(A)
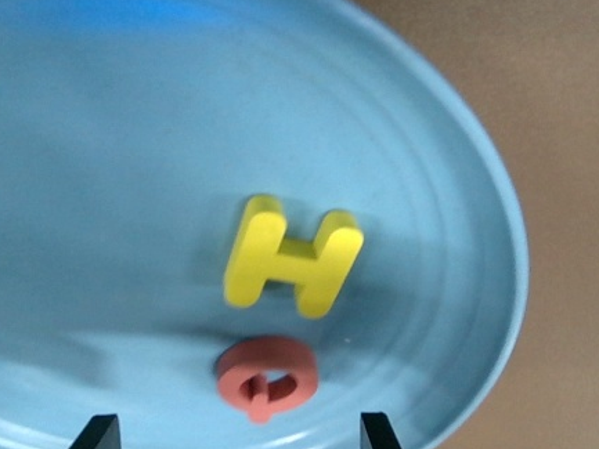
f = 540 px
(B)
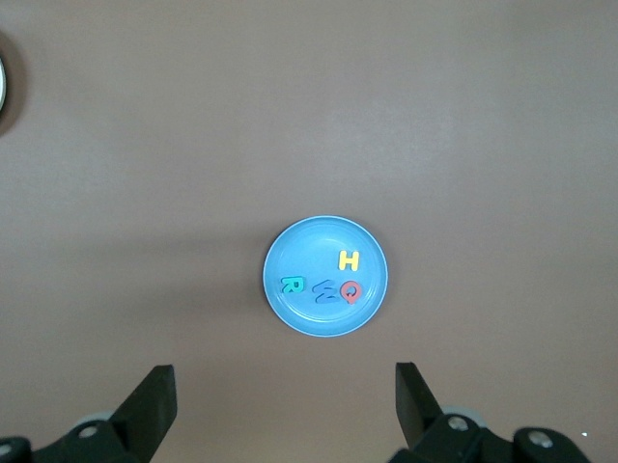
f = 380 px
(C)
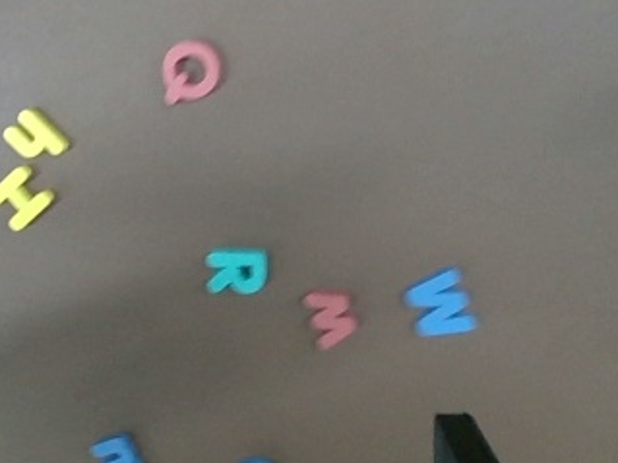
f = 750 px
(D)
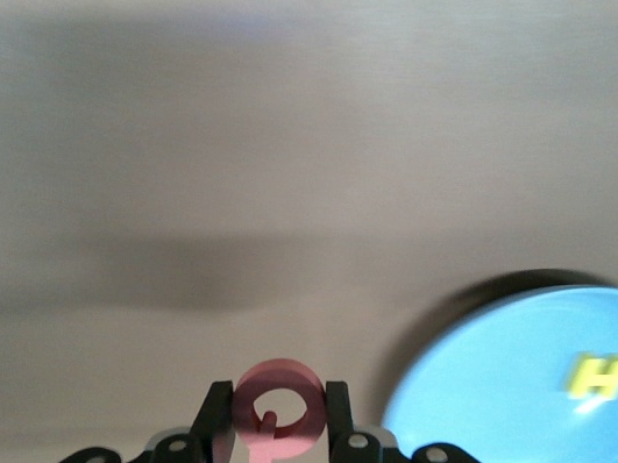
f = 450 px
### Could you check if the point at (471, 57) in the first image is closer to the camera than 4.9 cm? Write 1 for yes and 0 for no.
0

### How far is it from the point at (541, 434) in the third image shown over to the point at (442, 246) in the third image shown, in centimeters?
That's roughly 13.1 cm.

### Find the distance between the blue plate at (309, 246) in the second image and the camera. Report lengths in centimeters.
Its depth is about 60.7 cm.

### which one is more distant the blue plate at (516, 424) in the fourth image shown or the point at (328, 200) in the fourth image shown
The blue plate at (516, 424) in the fourth image shown is farther.

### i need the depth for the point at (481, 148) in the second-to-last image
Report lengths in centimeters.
Roughly 42.1 cm.

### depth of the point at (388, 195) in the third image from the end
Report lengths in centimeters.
About 60.0 cm from the camera.

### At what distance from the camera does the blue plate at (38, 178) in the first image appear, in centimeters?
Maybe 12.3 cm.

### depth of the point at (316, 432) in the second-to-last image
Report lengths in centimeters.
48.3 cm from the camera.

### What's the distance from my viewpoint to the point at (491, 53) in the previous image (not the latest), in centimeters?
Maybe 40.6 cm.

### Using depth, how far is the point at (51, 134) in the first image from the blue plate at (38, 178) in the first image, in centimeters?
About 1.3 cm apart.

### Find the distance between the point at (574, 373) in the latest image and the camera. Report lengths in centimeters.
28.0 cm.

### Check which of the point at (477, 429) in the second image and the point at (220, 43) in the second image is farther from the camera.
The point at (220, 43) in the second image is deeper.

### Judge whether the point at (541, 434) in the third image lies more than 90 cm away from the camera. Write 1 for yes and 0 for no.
0

